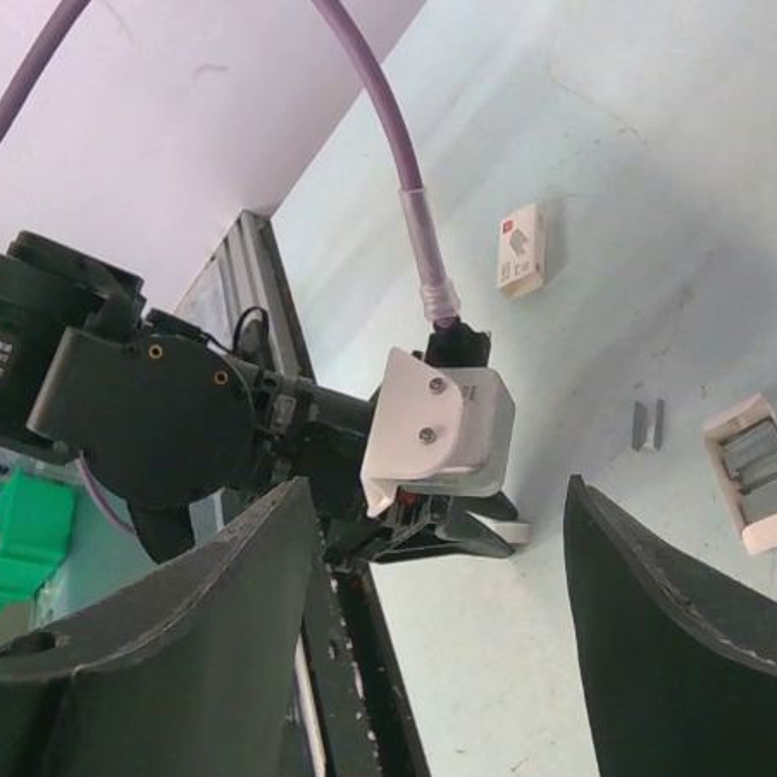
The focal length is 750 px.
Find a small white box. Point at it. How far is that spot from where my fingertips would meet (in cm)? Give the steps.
Where the fingertips would meet: at (435, 498), depth ≈ 14.9 cm
Small white box: at (521, 231), depth ≈ 47.3 cm
Forward = object depth − fingertip depth = 47.3 − 14.9 = 32.4 cm
Right of the fingertips ≈ 5.1 cm
Down from the fingertips ≈ -13.3 cm
Total distance = √(forward² + right² + down²) = √(32.4² + 5.1² + (-13.3)²) = 35.4 cm
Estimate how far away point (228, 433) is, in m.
0.245
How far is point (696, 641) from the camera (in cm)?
7.3
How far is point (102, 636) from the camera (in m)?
0.074
